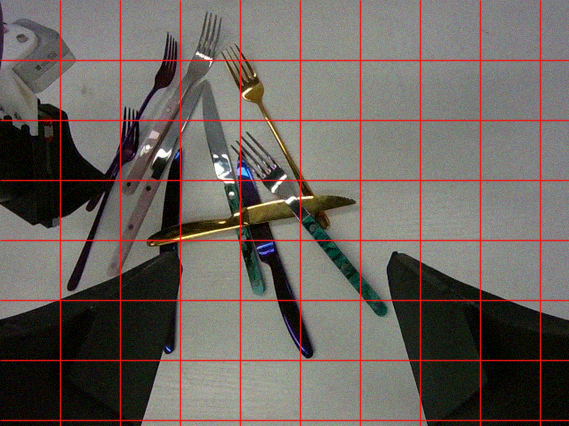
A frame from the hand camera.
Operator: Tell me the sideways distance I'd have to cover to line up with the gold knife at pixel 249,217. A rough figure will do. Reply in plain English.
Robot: 3 cm left to line up with the gold knife at pixel 249,217.
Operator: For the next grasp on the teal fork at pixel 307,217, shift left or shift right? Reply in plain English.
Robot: I'd say right.
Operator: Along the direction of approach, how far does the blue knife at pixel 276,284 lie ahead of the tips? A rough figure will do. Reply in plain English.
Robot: Estimated 9 cm.
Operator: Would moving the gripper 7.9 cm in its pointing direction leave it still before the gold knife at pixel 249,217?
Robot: yes
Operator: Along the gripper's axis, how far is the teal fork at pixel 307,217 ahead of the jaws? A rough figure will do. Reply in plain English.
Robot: The teal fork at pixel 307,217 is 13 cm ahead.
